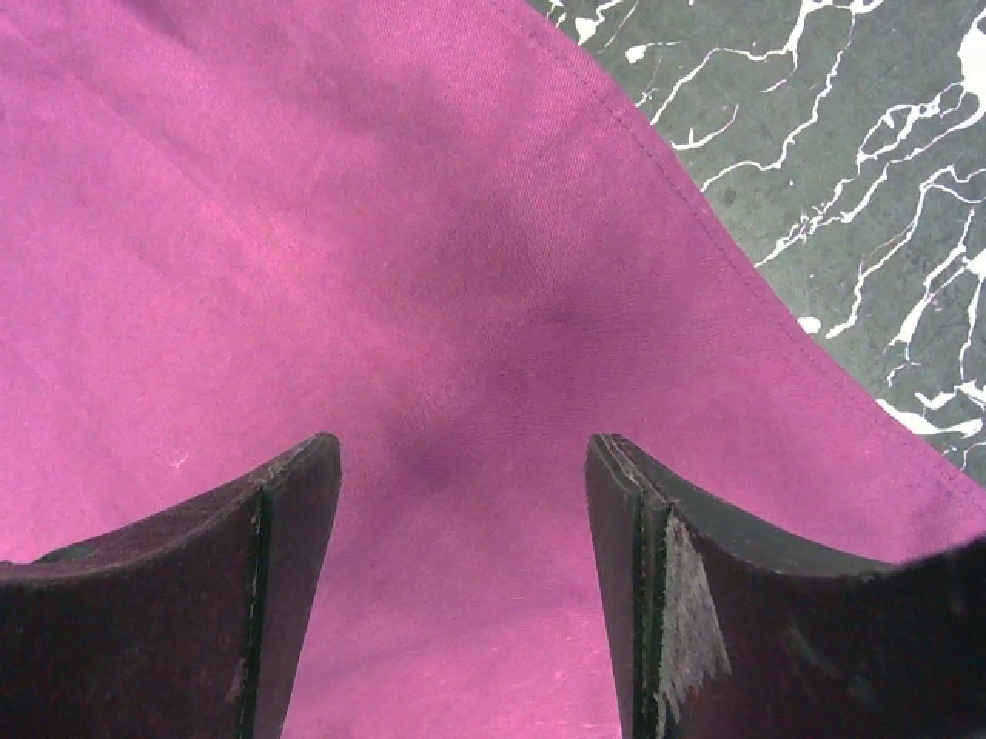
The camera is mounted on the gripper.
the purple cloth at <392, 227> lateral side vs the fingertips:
left
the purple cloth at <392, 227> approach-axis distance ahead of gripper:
0.070 meters
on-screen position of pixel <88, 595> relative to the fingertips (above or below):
below
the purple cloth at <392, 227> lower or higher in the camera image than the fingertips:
higher
